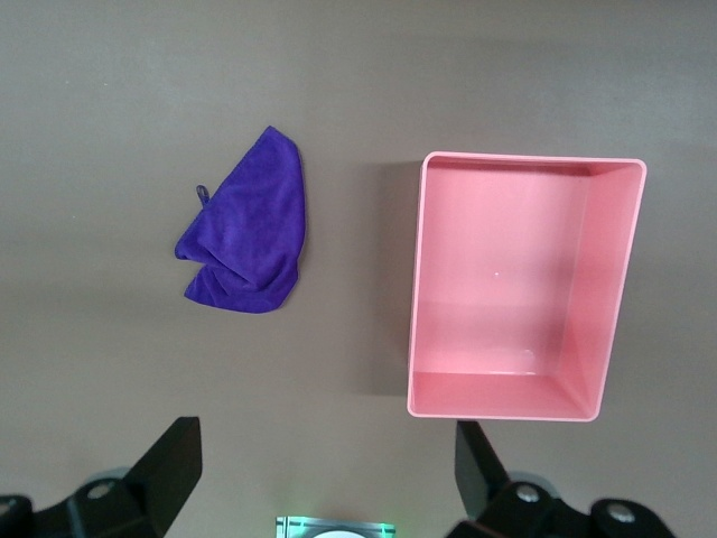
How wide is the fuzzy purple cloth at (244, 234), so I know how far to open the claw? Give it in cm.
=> In reality, the fuzzy purple cloth at (244, 234) is 13.9 centimetres wide.
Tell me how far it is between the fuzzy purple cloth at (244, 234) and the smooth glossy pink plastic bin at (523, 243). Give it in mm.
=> The direct distance between the fuzzy purple cloth at (244, 234) and the smooth glossy pink plastic bin at (523, 243) works out to 370 millimetres.
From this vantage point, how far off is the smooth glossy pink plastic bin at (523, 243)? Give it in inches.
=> The z-distance from the camera to the smooth glossy pink plastic bin at (523, 243) is 22.8 inches.
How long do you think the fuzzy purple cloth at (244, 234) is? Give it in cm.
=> The longest side of the fuzzy purple cloth at (244, 234) is approximately 22.9 centimetres.
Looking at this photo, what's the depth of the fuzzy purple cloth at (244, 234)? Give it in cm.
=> The z-distance from the camera to the fuzzy purple cloth at (244, 234) is 56.9 centimetres.
